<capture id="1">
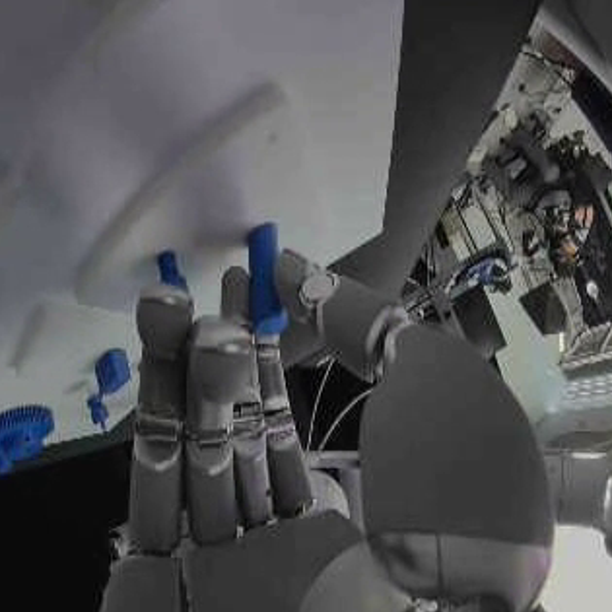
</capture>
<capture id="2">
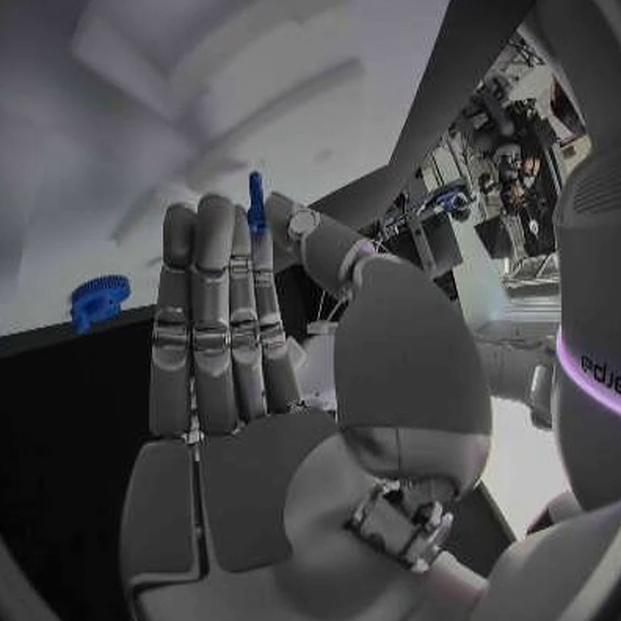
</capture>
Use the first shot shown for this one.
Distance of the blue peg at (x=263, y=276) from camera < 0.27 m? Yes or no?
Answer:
yes
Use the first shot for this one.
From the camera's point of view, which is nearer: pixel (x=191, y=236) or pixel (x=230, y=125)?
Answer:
pixel (x=230, y=125)
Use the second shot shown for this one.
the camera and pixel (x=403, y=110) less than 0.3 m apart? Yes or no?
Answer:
yes
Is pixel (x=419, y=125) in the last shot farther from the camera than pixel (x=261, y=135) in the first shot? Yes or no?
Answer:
yes
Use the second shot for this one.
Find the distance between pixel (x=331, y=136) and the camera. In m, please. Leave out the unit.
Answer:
0.131
